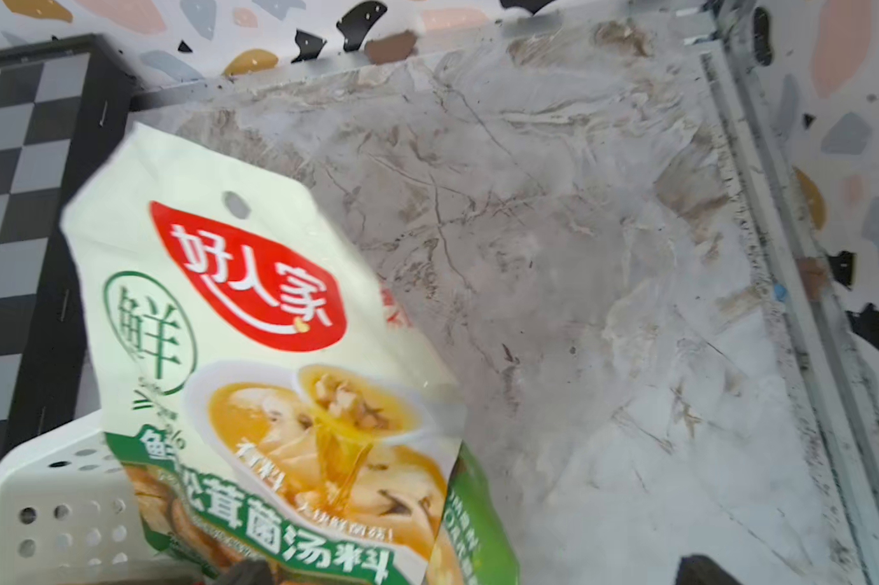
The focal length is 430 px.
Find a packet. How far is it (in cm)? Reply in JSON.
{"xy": [282, 405], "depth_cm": 16.7}
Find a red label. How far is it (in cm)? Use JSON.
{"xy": [261, 285], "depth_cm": 14.7}
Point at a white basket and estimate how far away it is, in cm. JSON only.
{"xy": [62, 516], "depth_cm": 23.2}
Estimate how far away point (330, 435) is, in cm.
16.3
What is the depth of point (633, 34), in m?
0.341
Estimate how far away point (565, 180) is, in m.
0.313
